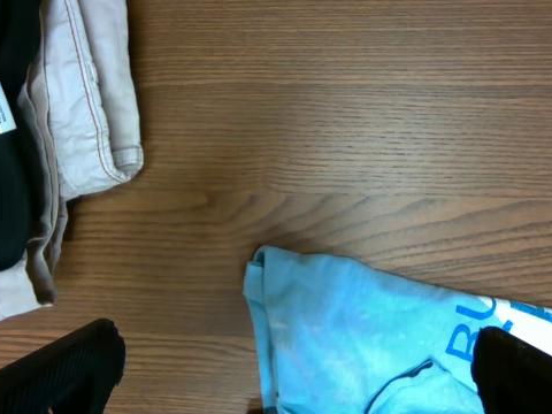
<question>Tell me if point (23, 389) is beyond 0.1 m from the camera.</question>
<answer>no</answer>
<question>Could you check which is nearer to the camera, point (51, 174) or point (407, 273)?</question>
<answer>point (51, 174)</answer>
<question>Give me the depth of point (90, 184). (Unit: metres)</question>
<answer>0.262 m</answer>
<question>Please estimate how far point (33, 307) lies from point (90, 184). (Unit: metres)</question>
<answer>0.089 m</answer>
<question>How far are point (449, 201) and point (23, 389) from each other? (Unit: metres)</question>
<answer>0.298 m</answer>
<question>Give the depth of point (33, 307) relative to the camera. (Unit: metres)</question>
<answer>0.255 m</answer>
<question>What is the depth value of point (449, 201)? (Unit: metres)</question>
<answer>0.297 m</answer>
